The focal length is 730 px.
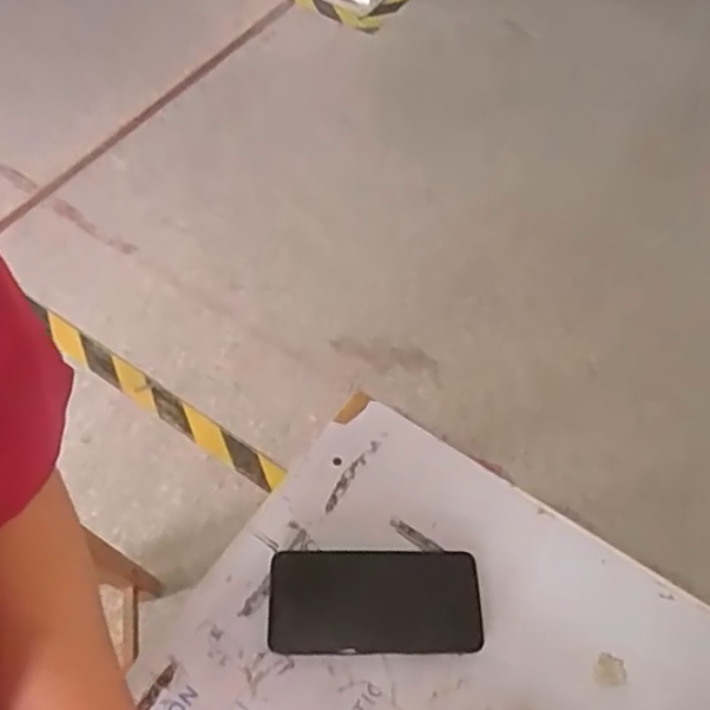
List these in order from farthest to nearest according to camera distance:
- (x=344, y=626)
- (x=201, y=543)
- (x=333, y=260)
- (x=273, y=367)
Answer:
1. (x=333, y=260)
2. (x=273, y=367)
3. (x=201, y=543)
4. (x=344, y=626)

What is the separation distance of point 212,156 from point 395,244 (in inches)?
23.05

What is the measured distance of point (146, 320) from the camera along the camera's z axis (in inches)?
65.14

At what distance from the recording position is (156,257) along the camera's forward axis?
1806mm

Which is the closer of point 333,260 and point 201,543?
point 201,543

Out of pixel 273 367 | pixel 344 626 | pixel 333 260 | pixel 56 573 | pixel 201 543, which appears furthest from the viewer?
pixel 333 260

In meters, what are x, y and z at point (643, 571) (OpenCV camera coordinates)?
(0.239, 0.180, 0.609)

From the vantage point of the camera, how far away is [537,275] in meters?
2.14

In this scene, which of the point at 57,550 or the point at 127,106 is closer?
the point at 57,550

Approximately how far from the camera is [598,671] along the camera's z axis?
56.8 centimetres

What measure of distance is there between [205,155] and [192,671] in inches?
70.04

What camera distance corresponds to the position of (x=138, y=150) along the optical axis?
2.04m

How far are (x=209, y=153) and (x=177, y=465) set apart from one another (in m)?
1.03

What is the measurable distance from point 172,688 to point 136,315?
1220 mm

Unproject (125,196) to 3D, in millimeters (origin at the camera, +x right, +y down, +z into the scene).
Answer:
(-604, -418, 1932)

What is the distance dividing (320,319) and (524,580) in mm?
1156

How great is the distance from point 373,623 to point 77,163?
1.81 metres

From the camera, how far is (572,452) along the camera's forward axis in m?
1.50

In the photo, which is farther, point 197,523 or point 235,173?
point 235,173

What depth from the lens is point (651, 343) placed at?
6.890 feet

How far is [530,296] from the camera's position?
2130 millimetres

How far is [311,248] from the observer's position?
205.8 cm

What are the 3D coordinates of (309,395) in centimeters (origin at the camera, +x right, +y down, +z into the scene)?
(-9.8, 8.8, 158.2)
